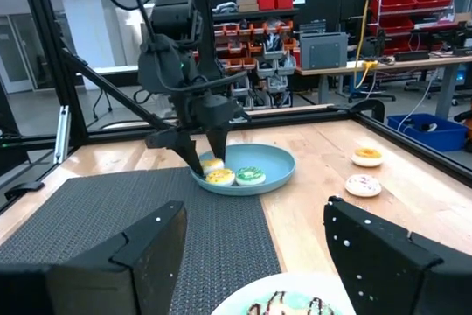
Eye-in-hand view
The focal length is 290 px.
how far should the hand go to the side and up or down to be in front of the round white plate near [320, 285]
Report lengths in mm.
Right by 69mm, then down by 135mm.
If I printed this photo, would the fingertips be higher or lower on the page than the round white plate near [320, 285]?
Higher.
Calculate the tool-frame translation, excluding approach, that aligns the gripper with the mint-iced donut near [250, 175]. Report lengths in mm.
Right by 23mm, then down by 129mm.
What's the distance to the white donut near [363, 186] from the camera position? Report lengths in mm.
407mm.
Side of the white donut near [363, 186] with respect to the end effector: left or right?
Right.
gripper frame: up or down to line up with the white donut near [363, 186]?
Down.
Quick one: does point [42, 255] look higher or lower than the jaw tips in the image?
Lower.
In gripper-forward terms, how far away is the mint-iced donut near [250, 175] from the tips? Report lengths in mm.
325mm.
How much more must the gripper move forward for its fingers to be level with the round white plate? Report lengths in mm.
98mm.
